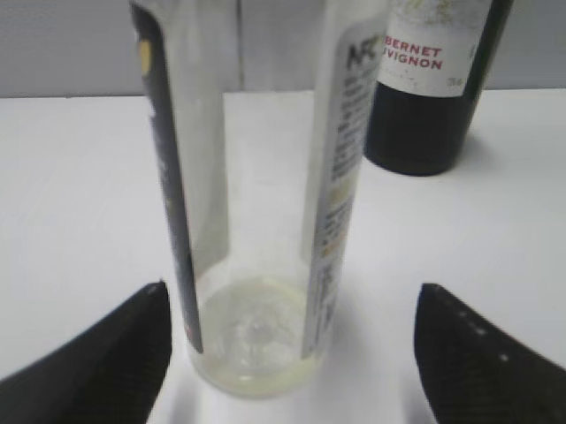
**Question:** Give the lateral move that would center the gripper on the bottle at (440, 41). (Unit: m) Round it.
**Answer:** right 0.07

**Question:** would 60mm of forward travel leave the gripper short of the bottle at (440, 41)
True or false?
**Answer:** true

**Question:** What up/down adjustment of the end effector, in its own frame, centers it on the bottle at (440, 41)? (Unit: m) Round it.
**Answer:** up 0.07

